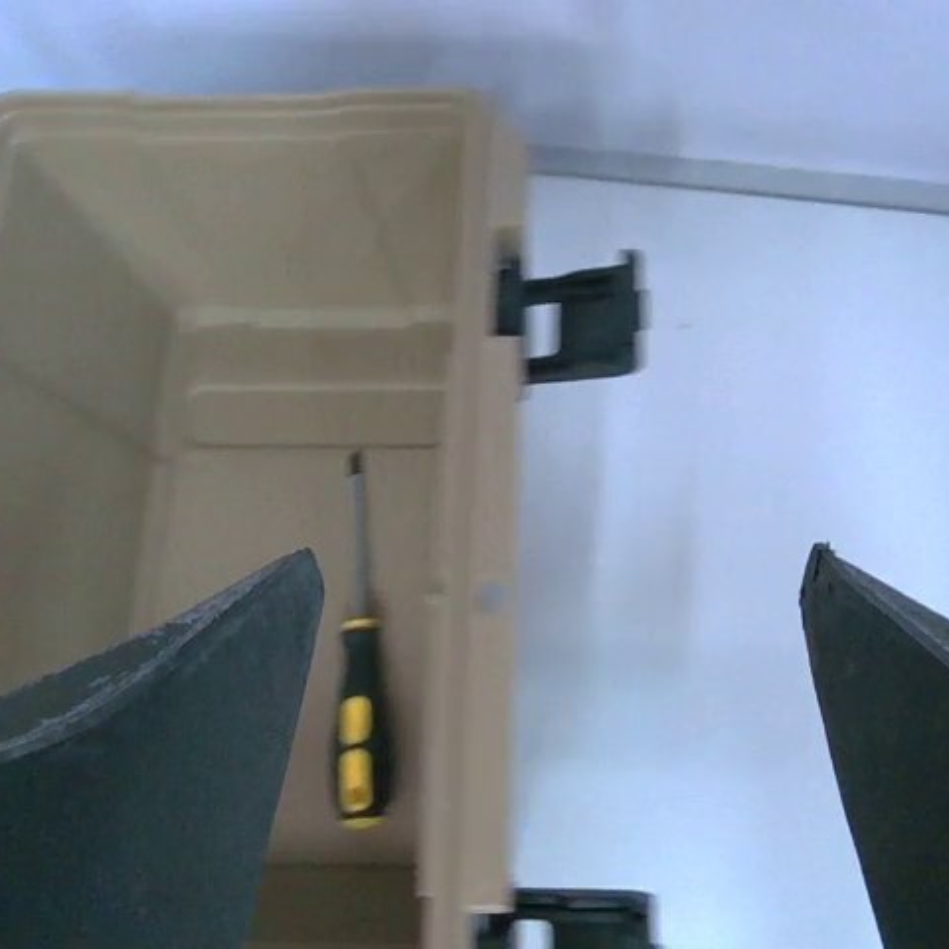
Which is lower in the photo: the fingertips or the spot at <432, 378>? the fingertips
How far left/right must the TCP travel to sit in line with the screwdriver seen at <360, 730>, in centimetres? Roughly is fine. 10 centimetres left
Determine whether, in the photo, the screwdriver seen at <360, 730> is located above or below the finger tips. below
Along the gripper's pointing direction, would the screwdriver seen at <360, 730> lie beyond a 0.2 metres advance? no
